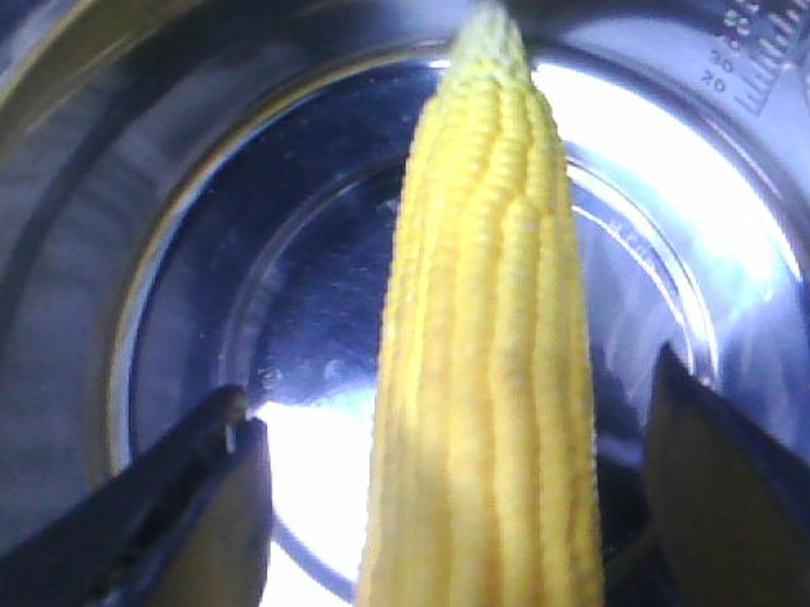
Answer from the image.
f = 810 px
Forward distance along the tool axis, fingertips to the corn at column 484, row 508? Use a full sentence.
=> The gripper's remaining advance to be level with the corn at column 484, row 508 is 0.5 in.
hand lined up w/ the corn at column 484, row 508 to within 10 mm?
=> Nope
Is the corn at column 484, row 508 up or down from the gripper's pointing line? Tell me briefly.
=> The gripper should go down.
